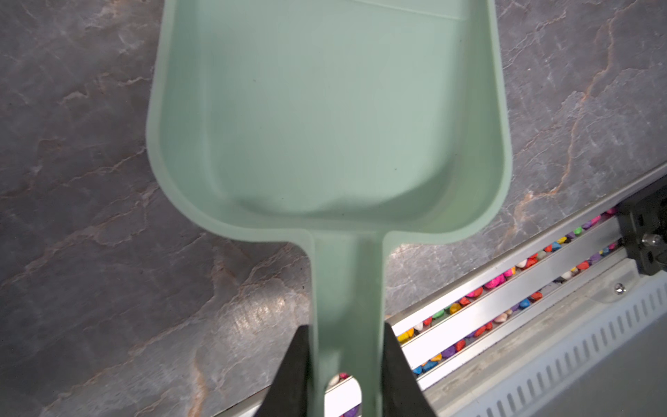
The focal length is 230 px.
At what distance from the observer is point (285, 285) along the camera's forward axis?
16.2 cm

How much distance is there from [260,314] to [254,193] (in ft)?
0.293

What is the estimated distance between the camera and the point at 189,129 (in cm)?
9.9

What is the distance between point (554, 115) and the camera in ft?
0.638

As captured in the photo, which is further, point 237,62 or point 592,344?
point 592,344

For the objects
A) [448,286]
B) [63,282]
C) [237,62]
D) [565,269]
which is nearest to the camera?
[237,62]

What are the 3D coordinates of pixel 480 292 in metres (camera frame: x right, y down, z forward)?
(0.126, 0.066, 0.199)

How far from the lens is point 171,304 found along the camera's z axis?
151 mm

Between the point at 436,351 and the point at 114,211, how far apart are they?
243 mm

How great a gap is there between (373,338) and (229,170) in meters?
0.089

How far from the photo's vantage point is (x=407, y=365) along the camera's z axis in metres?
0.067

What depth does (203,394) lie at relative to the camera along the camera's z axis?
15.7 centimetres

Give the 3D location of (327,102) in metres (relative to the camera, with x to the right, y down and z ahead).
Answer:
(-0.003, -0.049, 0.116)

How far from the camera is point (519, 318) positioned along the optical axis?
20.3 cm

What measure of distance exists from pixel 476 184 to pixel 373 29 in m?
0.088

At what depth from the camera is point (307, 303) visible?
16.6 centimetres

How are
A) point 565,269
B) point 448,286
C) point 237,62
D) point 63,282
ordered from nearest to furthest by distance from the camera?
point 237,62, point 63,282, point 448,286, point 565,269

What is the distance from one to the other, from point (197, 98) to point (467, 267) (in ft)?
0.679

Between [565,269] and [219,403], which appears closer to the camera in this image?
[219,403]

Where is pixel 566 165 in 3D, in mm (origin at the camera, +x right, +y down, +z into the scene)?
(203, -35, 199)

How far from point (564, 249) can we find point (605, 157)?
0.087m

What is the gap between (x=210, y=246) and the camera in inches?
6.03
